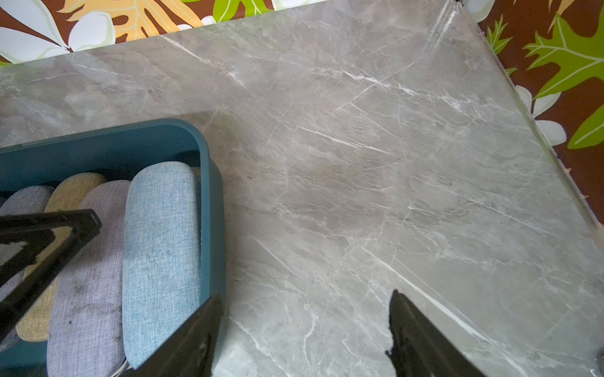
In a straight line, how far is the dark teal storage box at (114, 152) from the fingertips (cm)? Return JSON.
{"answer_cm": 27.0}
